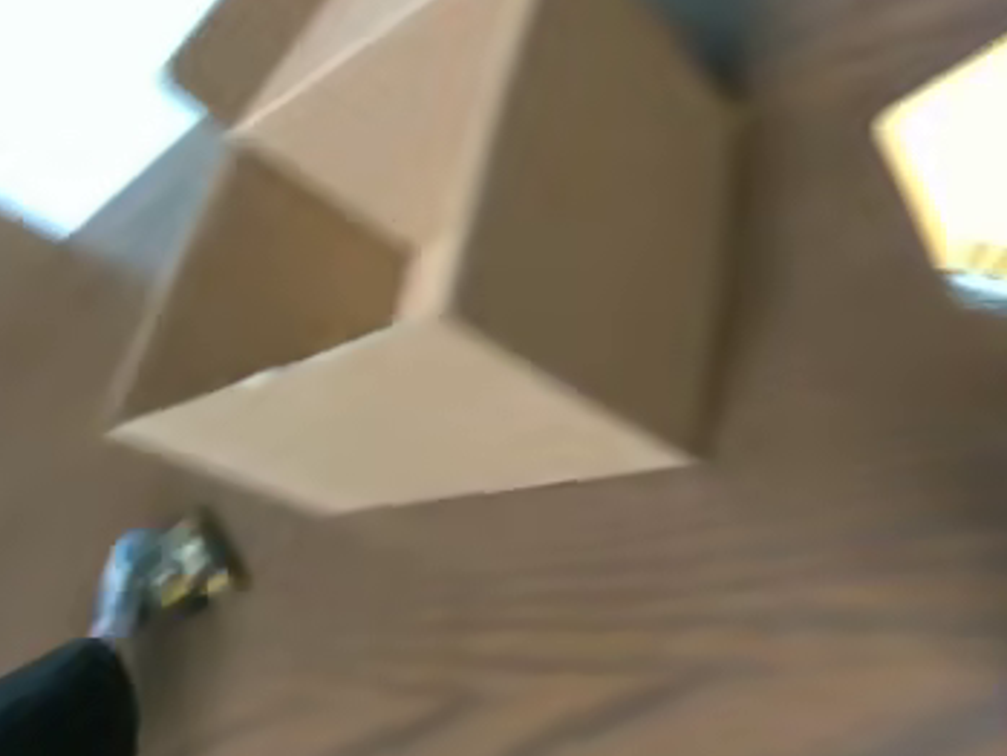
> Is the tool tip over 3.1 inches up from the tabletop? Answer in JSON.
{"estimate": true}
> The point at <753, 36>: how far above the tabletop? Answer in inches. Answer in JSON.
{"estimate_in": 0.0}
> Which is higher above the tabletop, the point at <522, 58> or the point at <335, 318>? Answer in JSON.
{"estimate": "point at <522, 58>"}
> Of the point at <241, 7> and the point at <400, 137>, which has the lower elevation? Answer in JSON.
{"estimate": "point at <400, 137>"}
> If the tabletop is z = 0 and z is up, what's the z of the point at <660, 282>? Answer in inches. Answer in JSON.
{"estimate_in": 1.0}
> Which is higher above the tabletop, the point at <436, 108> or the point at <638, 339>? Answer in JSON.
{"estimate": "point at <436, 108>"}
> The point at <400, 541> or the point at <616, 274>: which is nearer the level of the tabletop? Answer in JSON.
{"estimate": "point at <400, 541>"}
